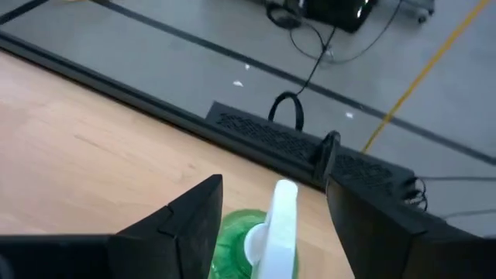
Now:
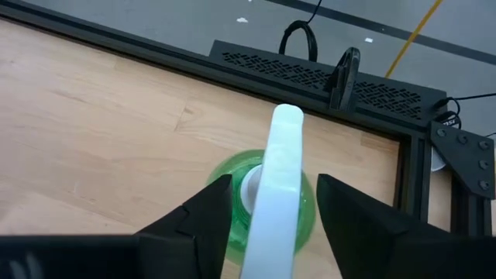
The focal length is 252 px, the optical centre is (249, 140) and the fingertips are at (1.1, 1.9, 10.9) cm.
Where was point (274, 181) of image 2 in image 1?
[277, 241]
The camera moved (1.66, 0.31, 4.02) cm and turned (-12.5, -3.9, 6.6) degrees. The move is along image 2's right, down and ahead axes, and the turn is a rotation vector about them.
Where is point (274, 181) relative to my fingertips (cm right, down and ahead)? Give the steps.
Match in image 1: (277, 241)
Lens distortion: small
Without the rotation = (277, 241) rotated by (12.5, 3.9, -6.6) degrees = (300, 178)
Shift in x = 300 − 274 = 26 px
Pixels from centre = 300 − 249 = 51 px
Depth = (focal length × move right − pixels from centre × move ahead) ÷ shift = (252 × 1.66 − 51 × 4.02) ÷ 26 = (418.32 − 205.02) ÷ 26 = 213.3 ÷ 26 = 8.2 cm
Right of the camera = (x − centre x) × depth ÷ focal length = (274 − 249) × 8.2 ÷ 252 = 0.8 cm
Down from the camera = (y − centre y) × depth ÷ focal length = (181 − 140) × 8.2 ÷ 252 = 1.3 cm
From the fingertips = (right, down, depth) − fingertips = (0.8, 1.3, 8.2) − (1.1, 1.9, 10.9) = (-0.3, -0.6, -2.7) cm
Between the fingers? maybe
